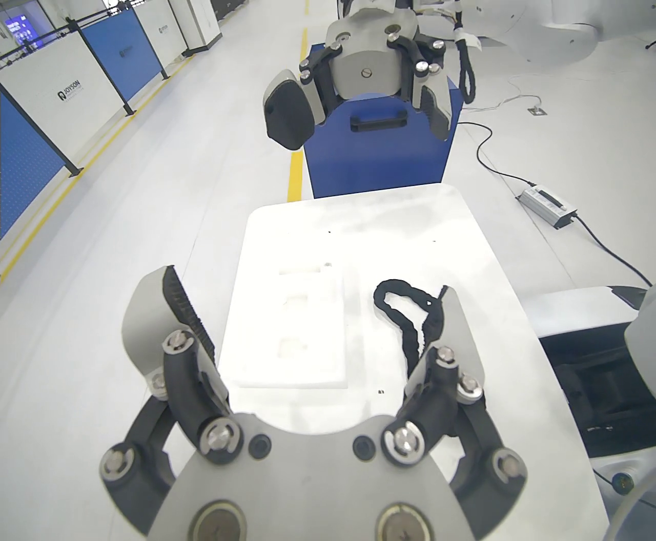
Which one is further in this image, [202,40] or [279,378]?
[202,40]

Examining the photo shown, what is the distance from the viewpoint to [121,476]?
0.187 ft

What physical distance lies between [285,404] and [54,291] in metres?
2.100

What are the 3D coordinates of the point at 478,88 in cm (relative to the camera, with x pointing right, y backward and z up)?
(160.1, -224.0, 181.0)

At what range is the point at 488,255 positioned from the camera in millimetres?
528

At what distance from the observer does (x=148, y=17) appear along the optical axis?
3652mm

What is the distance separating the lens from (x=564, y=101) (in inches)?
75.88

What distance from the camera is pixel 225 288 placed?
134.8 cm

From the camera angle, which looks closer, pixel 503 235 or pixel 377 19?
pixel 377 19

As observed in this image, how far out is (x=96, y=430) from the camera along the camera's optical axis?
1.030 meters

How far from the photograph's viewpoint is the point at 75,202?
2.224 metres

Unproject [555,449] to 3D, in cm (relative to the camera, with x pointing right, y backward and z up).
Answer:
(35.6, -32.3, -25.7)

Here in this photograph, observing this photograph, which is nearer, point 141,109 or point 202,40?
point 141,109

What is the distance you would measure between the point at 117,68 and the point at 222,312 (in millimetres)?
4321

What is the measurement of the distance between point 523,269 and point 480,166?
86.4 centimetres

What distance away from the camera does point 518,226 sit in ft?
4.302

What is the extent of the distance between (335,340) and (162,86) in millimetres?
5446

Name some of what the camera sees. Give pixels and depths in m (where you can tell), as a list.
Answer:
- chain lock [398, 302]
- blue cabinet [377, 153]: 0.681 m
